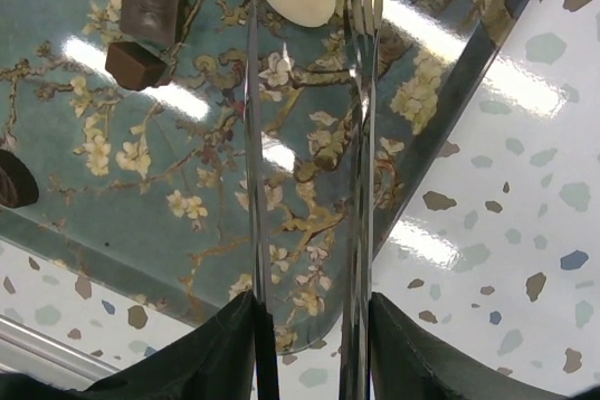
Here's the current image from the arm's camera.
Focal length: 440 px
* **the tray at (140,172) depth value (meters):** 0.25
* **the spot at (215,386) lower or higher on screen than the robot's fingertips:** lower
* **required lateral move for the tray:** left
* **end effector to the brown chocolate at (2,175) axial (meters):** 0.11
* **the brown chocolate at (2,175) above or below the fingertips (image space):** above
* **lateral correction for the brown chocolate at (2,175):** left
